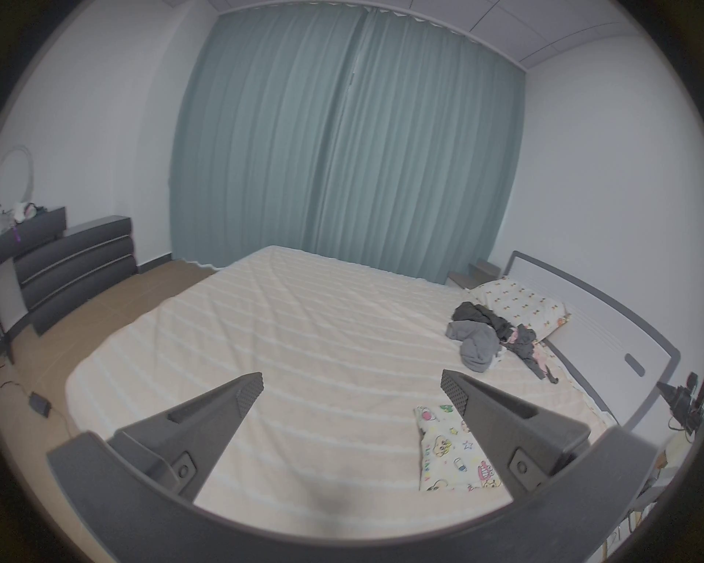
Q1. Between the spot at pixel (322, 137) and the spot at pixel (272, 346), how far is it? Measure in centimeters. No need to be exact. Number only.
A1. 154

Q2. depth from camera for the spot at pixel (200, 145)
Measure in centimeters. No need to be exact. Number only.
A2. 124

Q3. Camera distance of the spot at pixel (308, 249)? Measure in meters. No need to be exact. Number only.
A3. 1.63

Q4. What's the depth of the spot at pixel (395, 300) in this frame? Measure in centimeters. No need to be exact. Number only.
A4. 99

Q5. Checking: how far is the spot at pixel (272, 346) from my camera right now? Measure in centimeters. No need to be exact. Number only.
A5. 52

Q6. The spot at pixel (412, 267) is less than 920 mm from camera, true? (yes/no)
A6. no

